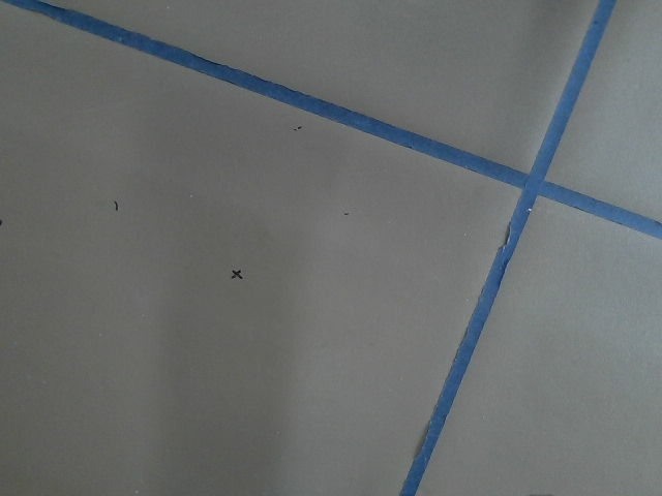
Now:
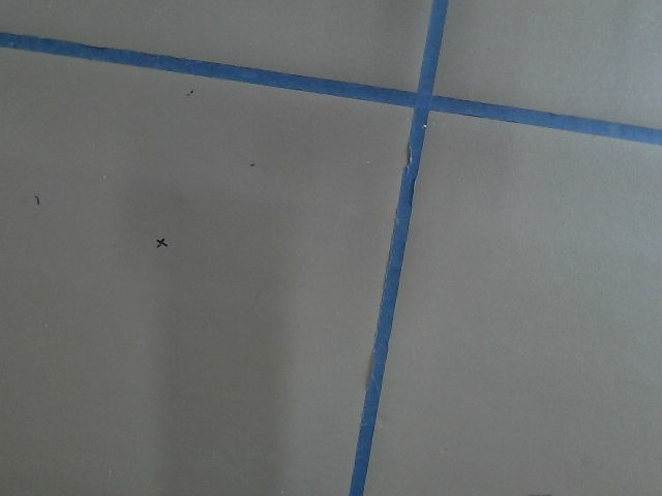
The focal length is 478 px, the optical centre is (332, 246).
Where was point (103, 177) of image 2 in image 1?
[190, 196]
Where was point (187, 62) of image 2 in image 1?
[301, 96]
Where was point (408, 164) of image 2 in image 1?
[504, 244]
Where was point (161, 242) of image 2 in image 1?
[237, 273]
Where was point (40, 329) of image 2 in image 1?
[92, 337]
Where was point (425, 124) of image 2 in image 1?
[530, 208]
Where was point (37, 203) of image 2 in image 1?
[116, 208]
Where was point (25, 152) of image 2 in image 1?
[112, 154]
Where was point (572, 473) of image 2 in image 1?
out of view
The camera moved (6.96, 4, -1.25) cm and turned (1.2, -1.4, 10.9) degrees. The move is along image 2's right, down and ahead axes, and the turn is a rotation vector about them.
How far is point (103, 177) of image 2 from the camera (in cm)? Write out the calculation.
In image 1: (190, 196)
Lens distortion: small
Without the rotation = (190, 196) rotated by (-1.2, 1.4, -10.9) degrees = (197, 233)
Shift in x = 197 − 103 = 94 px
Pixels from centre = 197 − 332 = -135 px
Depth = (focal length × move right − pixels from centre × move ahead) / shift = (478 × 6.96 − (-135) × (-1.25)) / 94 = (3326.88 − 168.75) / 94 = 3158.13 / 94 = 33.6 cm
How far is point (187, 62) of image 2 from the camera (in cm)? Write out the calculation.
In image 1: (301, 96)
Lens distortion: small
Without the rotation = (301, 96) rotated by (-1.2, 1.4, -10.9) degrees = (286, 115)
Shift in x = 286 − 187 = 99 px
Pixels from centre = 286 − 332 = -46 px
Depth = (focal length × move right − pixels from centre × move ahead) / shift = (478 × 6.96 − (-46) × (-1.25)) / 99 = (3326.88 − 57.5) / 99 = 3269.38 / 99 = 33.0 cm
